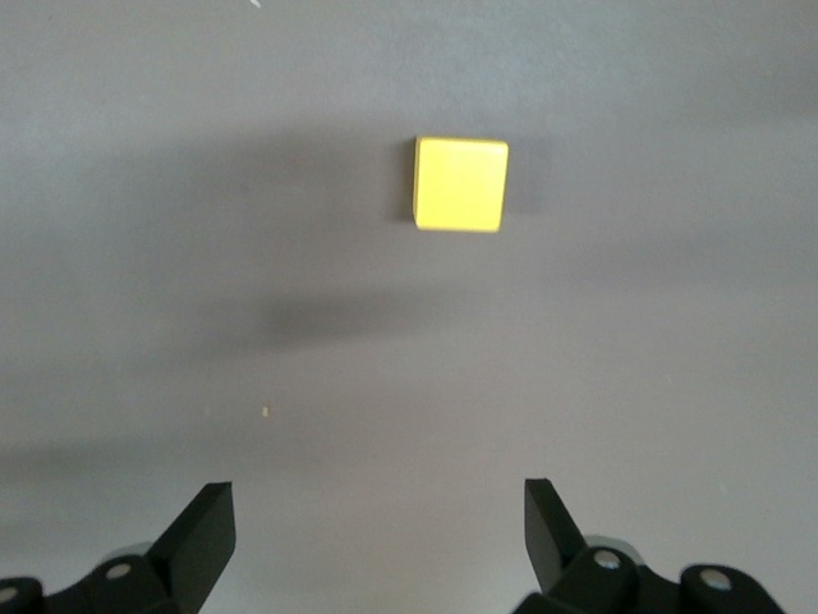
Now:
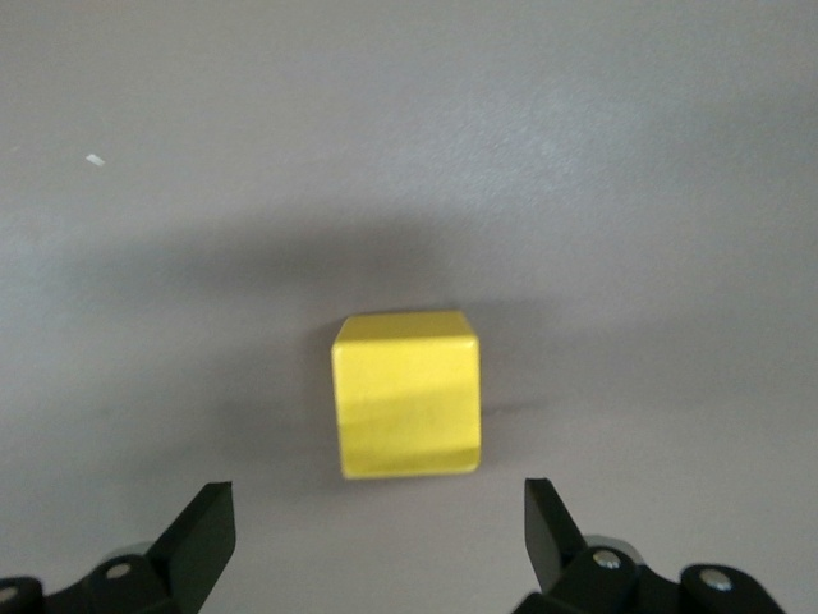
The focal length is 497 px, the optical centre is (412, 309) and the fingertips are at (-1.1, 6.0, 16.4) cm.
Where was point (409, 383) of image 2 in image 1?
[462, 171]
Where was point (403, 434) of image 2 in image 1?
[454, 204]
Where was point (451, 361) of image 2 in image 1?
[491, 160]
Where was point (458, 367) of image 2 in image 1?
[494, 165]
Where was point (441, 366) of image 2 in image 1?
[484, 162]
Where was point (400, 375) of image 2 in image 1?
[457, 165]
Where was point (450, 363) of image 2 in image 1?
[490, 161]
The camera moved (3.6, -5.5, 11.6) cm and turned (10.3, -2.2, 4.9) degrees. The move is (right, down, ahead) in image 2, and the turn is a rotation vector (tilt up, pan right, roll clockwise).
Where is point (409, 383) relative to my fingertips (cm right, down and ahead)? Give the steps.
Match in image 1: (462, 171)
Lens distortion: small
Corrected for the turn = (462, 171) rotated by (-10.3, 2.2, -4.9) degrees = (472, 259)
Shift in y = 259 - 383 = -124 px
Pixels from centre = 259 - 309 = -50 px
Depth = (focal length · move down - pixels from centre · move ahead) / shift = (497 · (-5.5) - (-50) · 11.6) / (-124) = (-2733.5 - (-580)) / (-124) = -2153.5 / (-124) = 17.4 cm
Right of the camera = (x - centre x) · depth / focal length = (409 - 412) · 17.4 / 497 = -0.1 cm
Down from the camera = (y - centre y) · depth / focal length = (383 - 309) · 17.4 / 497 = 2.6 cm
From the fingertips = (right, down, depth) - fingertips = (-0.1, 2.6, 17.4) - (-1.1, 6.0, 16.4) = (1.0, -3.4, 1.0) cm
Between the fingers? no
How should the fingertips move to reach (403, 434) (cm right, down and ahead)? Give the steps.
Match in image 1: (454, 204)
Lens distortion: small
Corrected for the turn = (454, 204) rotated by (-10.3, 2.2, -4.9) degrees = (467, 291)
Shift in y = 291 - 434 = -143 px
Pixels from centre = 291 - 309 = -18 px
Depth = (focal length · move down - pixels from centre · move ahead) / shift = (497 · (-5.5) - (-18) · 11.6) / (-143) = (-2733.5 - (-208.8)) / (-143) = -2524.7 / (-143) = 17.7 cm
Right of the camera = (x - centre x) · depth / focal length = (403 - 412) · 17.7 / 497 = -0.3 cm
Down from the camera = (y - centre y) · depth / focal length = (434 - 309) · 17.7 / 497 = 4.5 cm
From the fingertips = (right, down, depth) - fingertips = (-0.3, 4.5, 17.7) - (-1.1, 6.0, 16.4) = (0.8, -1.5, 1.3) cm
Between the fingers? maybe
